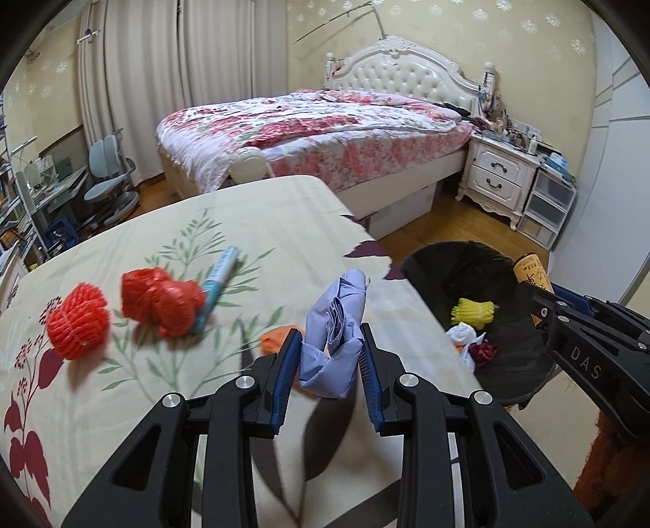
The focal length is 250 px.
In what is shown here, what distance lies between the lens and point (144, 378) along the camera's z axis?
0.14m

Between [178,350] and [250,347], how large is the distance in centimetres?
6.0

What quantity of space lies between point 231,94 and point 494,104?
2658mm

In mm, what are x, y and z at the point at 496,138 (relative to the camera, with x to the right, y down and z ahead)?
(1195, -950, 1261)

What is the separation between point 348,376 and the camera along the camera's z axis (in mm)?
91

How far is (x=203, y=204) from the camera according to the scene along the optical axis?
32.9 cm

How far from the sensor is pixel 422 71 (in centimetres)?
152.1

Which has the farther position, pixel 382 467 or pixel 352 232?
pixel 352 232

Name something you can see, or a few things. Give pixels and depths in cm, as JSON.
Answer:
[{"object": "bed", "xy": [264, 228], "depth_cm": 27.6}]

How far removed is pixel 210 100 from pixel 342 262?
2.93m

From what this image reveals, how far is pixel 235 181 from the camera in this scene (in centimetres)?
57.2

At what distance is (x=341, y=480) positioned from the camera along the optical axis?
0.10 metres

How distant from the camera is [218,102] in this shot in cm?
212.1

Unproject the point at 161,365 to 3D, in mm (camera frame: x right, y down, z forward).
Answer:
(-125, 70, 149)

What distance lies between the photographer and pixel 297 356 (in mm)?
101

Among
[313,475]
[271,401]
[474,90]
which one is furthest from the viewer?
[474,90]

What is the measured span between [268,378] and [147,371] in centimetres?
13.9

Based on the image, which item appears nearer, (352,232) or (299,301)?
(299,301)
